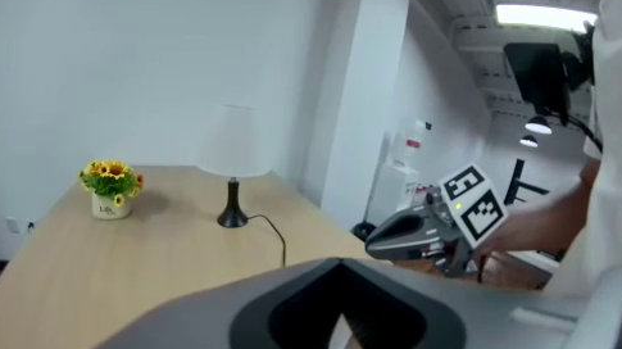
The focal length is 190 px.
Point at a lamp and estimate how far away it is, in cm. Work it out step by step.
Pixel: (234, 149)
Opposite edges: (205, 171), (265, 160)
Span in the image = √((265 - 205)² + (171 - 160)²) = 61 px
Actual span ≈ 15.4 cm
Distance = focal length · actual span / span in the image = 190 · 15.4 / 61 = 48.0 cm
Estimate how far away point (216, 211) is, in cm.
60.4
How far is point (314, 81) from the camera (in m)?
1.271
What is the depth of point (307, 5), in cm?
104.5
